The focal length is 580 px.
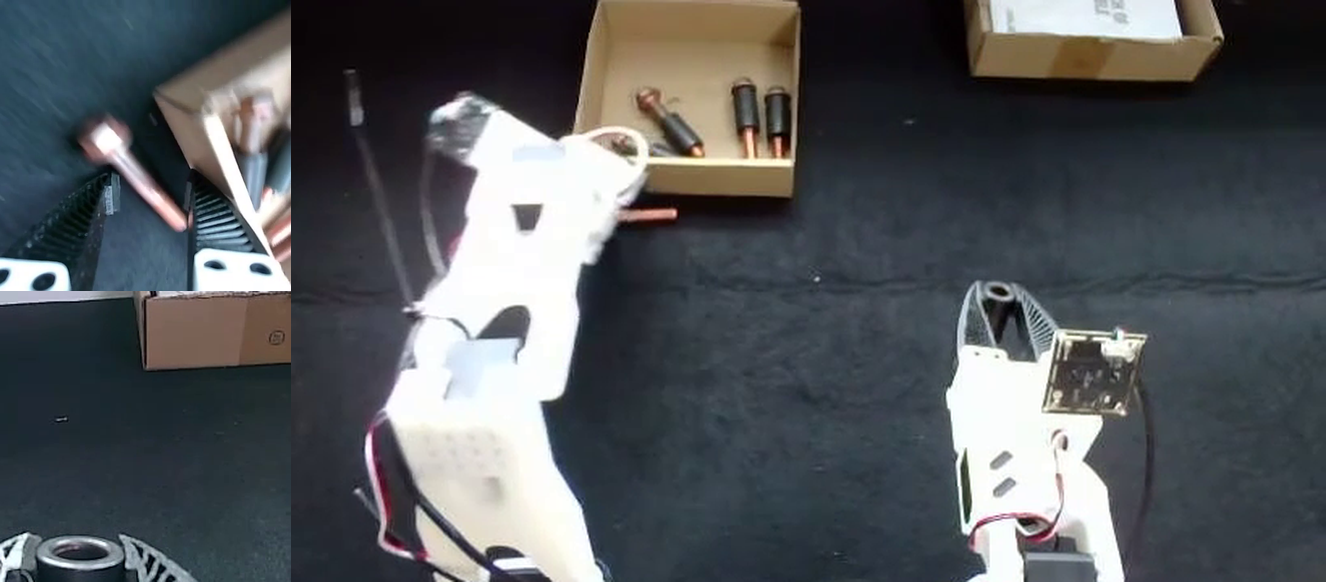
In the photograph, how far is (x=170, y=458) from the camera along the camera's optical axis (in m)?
0.33

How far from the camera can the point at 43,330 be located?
44.6 cm

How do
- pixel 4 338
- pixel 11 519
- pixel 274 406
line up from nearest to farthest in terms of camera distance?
pixel 11 519
pixel 274 406
pixel 4 338

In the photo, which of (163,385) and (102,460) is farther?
(163,385)

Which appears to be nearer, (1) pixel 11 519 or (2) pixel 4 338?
(1) pixel 11 519

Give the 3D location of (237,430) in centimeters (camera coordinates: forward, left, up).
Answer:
(34.7, -5.3, 0.3)

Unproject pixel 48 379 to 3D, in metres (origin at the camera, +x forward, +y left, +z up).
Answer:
(0.394, 0.066, 0.039)

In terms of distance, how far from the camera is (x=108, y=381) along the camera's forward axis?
0.39 m

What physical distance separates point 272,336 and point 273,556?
0.17 metres

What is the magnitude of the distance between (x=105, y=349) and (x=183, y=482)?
14.9cm

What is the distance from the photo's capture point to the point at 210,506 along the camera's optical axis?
0.979 ft

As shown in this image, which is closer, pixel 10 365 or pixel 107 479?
pixel 107 479

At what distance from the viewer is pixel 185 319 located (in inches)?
14.72

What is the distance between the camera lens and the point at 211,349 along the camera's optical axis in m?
0.39

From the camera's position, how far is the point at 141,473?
31.9 cm

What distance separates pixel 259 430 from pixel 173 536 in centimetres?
9.7

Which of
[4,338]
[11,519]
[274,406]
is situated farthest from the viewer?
[4,338]

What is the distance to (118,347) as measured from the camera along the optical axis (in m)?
0.43

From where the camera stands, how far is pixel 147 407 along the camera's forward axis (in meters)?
0.37

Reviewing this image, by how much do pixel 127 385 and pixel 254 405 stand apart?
8.2 cm

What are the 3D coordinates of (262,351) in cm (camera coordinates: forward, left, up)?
(39.6, -7.6, 5.5)

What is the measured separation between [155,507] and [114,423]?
7.6cm

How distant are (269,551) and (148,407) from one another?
0.13 meters
